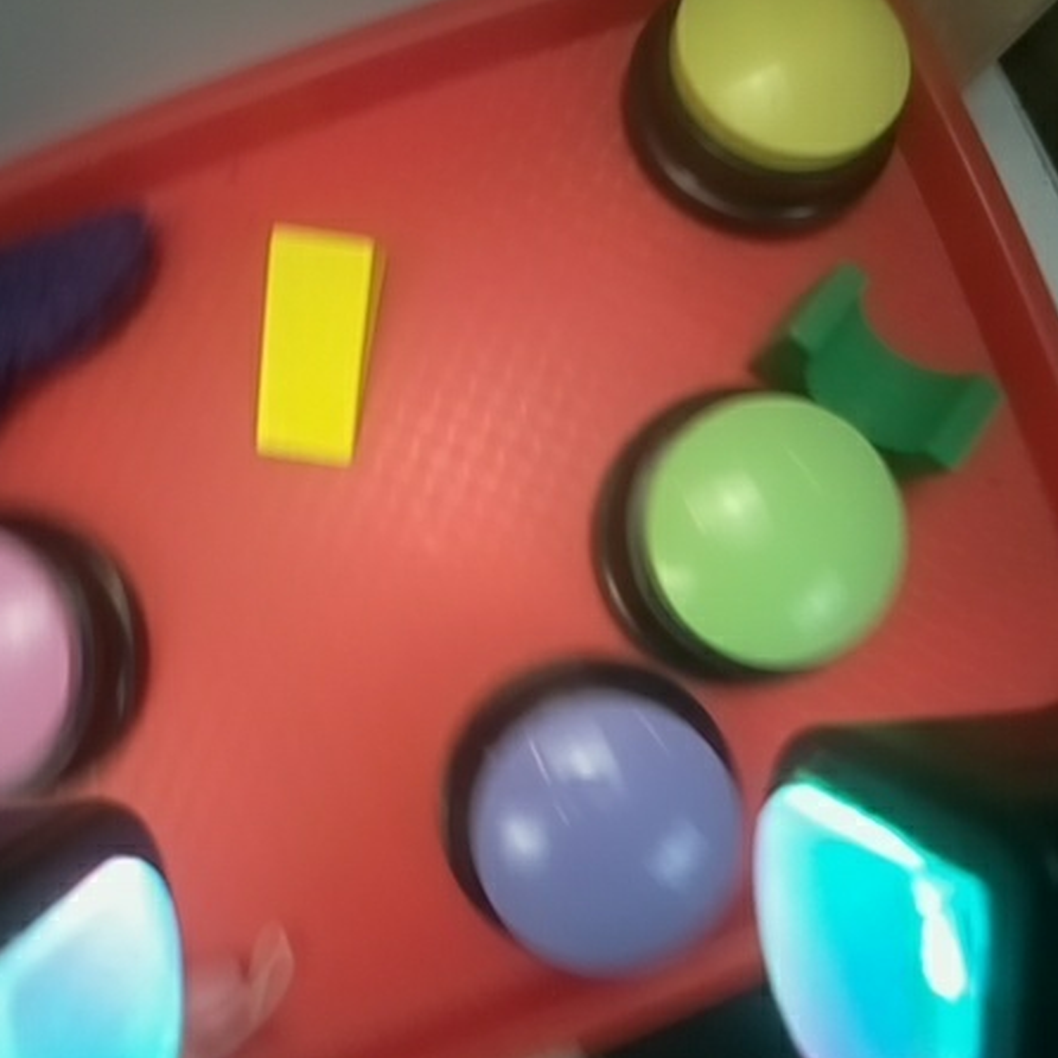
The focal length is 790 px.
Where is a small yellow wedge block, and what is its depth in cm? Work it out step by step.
Pixel: (319, 340)
Edges: (305, 460), (327, 234)
Apparent size = √((327 − 305)² + (460 − 234)²) = 227 px
True size ≈ 6.4 cm
Depth = focal length × true size ÷ apparent size = 790 × 6.4 ÷ 227 = 22.3 cm
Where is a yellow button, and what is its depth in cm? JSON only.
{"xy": [788, 72], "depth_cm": 20.6}
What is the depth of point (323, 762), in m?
0.231
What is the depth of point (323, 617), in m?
0.233
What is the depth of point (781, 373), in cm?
22.8
